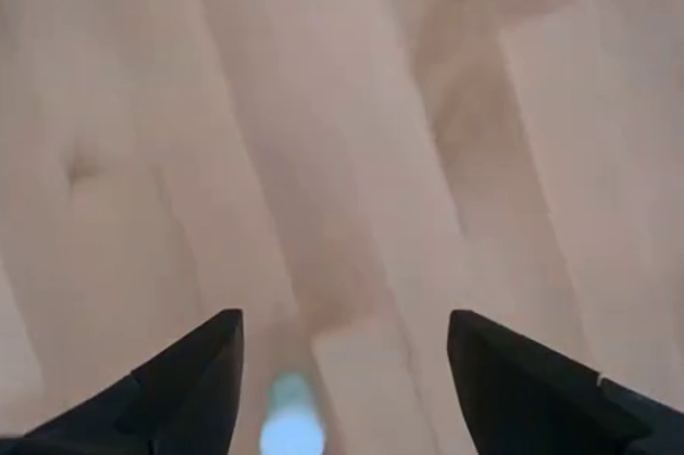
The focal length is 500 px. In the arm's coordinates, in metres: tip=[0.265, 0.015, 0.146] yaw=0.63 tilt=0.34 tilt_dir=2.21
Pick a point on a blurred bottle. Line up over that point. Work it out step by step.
Blurred bottle: pixel (290, 430)
Where the gripper would land: (321, 272)
Error right in the picture ≈ -0.015 m
Error up in the picture ≈ -0.061 m
Picture right, in the arm's axes = (cos(yaw), sin(yaw)) = (cos(0.63), sin(0.63)) = (0.808, 0.589)
Picture up, in the arm's axes = (-sin(yaw), cos(yaw)) = (-0.589, 0.808)
Move = error right × picture right + error up × picture up = -0.015 × (0.808, 0.589) + (-0.061) × (-0.589, 0.808) = (0.024, -0.058) m
New position = tip + move = (0.265, 0.015) + (0.024, -0.058) = (0.289, -0.043) m
Length of the move = √(0.024² + (-0.058)²) = 0.063 m
Already lined up (within 0.02 m)? 0.063 ≥ 0.02, so no
